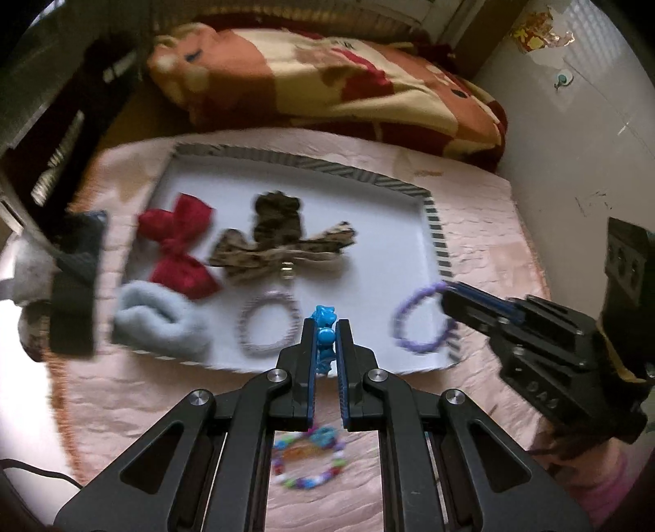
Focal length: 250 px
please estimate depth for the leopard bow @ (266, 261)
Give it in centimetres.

21.9 centimetres.

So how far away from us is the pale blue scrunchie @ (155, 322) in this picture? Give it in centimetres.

15.1 centimetres.

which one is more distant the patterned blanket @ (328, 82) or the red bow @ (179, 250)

The patterned blanket.

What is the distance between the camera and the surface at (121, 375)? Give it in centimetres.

15.7 centimetres.

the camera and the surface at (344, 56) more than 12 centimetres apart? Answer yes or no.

Yes.

